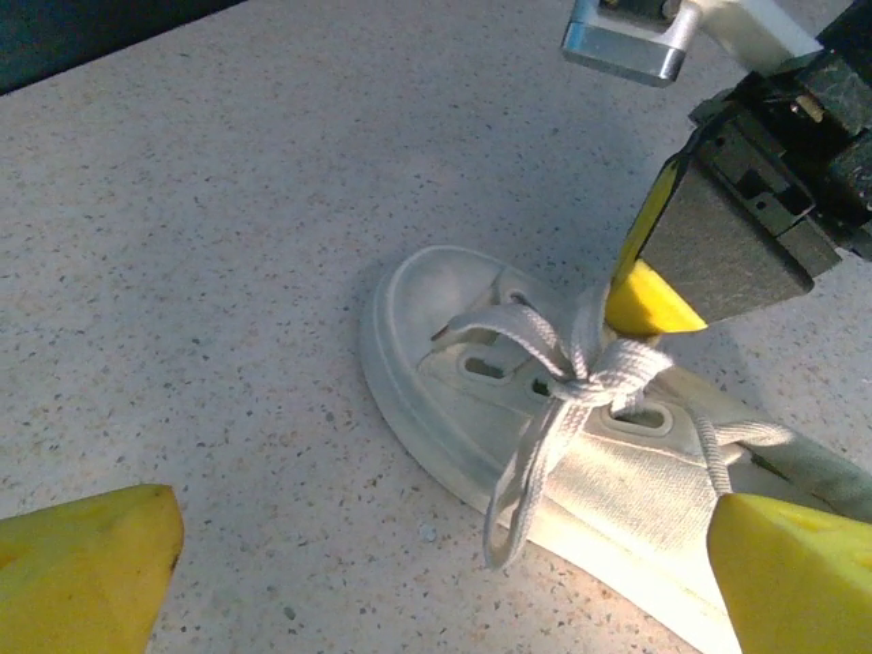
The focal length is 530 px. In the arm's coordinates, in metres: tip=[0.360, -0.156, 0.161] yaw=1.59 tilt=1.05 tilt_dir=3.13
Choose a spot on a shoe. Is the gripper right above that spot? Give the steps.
Shoe: pixel (429, 293)
Spot straight below the gripper: (426, 607)
Error right in the image: about -0.003 m
Error up in the image: about 0.122 m
Image right, in the arm's axes = (cos(yaw), sin(yaw)) = (cos(1.59), sin(1.59)) = (-0.019, 1.000)
Image up, in the arm's axes = (-sin(yaw), cos(yaw)) = (-1.000, -0.019)
Move = error right * image right + error up * image up = -0.003 * (-0.019, 1.000) + 0.122 * (-1.000, -0.019) = (-0.122, -0.005) m
Goal = tip + move = (0.360, -0.156) + (-0.122, -0.005) = (0.238, -0.161) m
Distance to move = sqrt((-0.122)^2 + (-0.005)^2) = 0.122 m
Lined up (within 0.02 m)? 0.122 >= 0.02, so no
